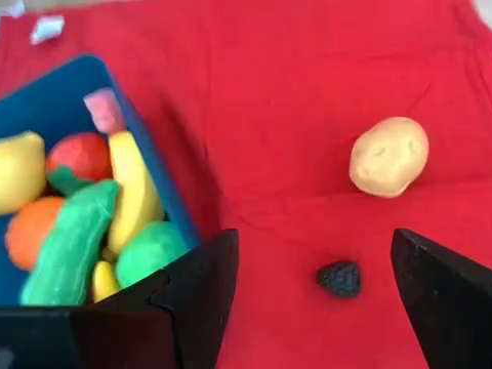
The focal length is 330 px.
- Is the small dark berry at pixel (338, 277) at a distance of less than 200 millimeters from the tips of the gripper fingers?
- Yes.
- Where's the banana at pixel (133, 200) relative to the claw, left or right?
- It's left for the banana at pixel (133, 200).
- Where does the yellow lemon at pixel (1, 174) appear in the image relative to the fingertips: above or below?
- In the image, the yellow lemon at pixel (1, 174) is above the fingertips.
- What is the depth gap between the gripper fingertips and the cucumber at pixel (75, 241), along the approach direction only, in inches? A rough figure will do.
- 3 inches along the approach axis.
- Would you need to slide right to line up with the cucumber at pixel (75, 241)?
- No.
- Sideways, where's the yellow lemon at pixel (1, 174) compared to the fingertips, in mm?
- Just about 184 millimeters left.
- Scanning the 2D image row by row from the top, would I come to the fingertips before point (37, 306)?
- Yes.
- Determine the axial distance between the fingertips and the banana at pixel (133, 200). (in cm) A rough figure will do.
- Around 10 centimeters forward.
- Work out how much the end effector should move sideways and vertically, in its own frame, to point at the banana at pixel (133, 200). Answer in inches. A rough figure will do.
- You'd move 4 inches left and 1 inch down.
